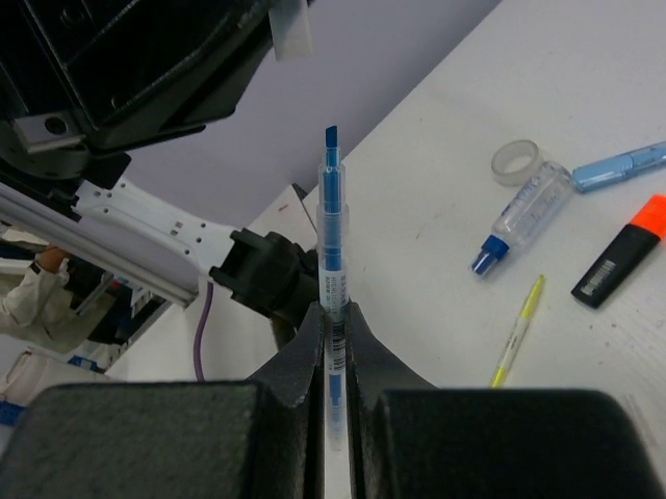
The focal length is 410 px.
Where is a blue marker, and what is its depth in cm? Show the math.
Pixel: (622, 166)
Endpoints: (617, 155), (625, 180)
Apparent size = sqrt((625 - 617)^2 + (180 - 155)^2) = 26 px
Actual size ≈ 2.4 cm
Depth = focal length * actual size / apparent size = 410 * 2.4 / 26 = 37.8 cm
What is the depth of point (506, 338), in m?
0.364
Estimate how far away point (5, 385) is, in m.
0.722
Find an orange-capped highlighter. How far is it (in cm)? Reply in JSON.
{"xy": [641, 234], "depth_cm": 31.9}
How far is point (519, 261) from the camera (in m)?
0.393
